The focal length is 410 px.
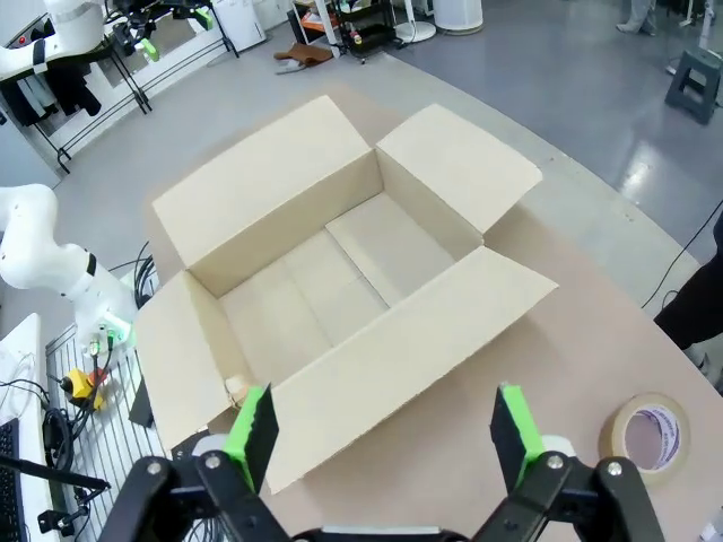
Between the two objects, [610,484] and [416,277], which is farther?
[416,277]

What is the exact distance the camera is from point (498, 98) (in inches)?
84.53

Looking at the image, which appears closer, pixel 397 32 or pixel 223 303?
pixel 223 303

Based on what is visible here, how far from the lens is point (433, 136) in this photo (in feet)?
1.867

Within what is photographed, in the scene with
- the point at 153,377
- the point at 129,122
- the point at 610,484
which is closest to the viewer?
the point at 610,484

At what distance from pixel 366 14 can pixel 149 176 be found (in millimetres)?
1916

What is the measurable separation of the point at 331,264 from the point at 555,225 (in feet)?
4.403

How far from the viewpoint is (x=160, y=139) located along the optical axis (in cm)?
279.8

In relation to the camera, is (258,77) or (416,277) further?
(258,77)

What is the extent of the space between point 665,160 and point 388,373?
2.174m

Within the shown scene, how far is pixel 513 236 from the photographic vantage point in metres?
0.588

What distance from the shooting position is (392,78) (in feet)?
8.150

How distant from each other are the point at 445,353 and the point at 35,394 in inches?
39.45

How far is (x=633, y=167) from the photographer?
1.679m

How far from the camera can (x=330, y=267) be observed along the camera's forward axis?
0.633m

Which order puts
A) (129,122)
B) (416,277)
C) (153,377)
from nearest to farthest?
(153,377) → (416,277) → (129,122)

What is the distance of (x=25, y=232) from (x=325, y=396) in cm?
61.7

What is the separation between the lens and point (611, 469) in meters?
0.083

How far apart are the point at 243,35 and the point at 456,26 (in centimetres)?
199.4

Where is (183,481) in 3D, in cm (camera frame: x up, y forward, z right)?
(-5.3, 9.0, -4.7)

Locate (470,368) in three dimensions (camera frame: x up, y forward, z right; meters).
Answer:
(-0.113, 0.501, 0.141)

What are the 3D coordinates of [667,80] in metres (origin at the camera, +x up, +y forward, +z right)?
(1.425, 2.000, 2.170)

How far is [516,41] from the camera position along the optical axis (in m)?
2.494
